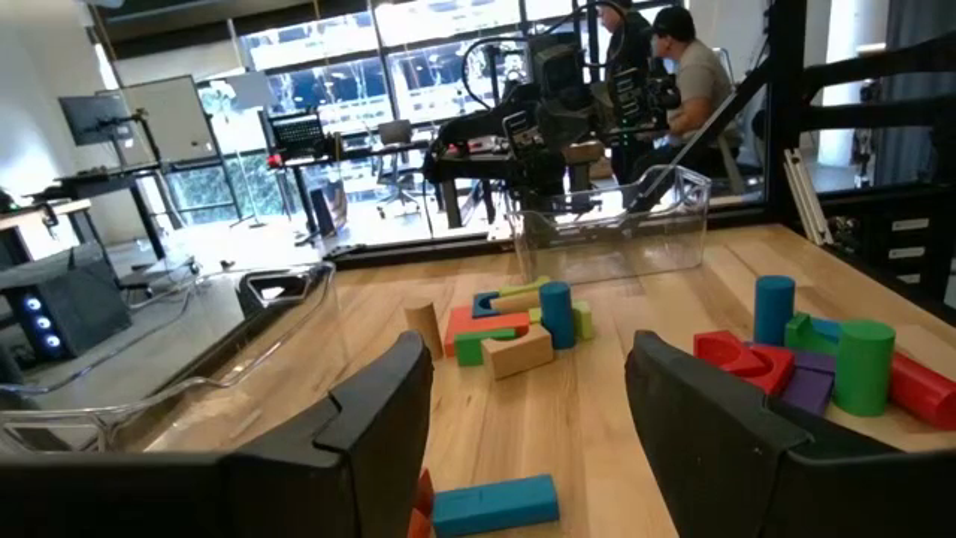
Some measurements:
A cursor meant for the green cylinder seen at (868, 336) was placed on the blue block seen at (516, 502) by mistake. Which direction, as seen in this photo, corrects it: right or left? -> Right
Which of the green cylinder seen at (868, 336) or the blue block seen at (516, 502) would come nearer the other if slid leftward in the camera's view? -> The green cylinder
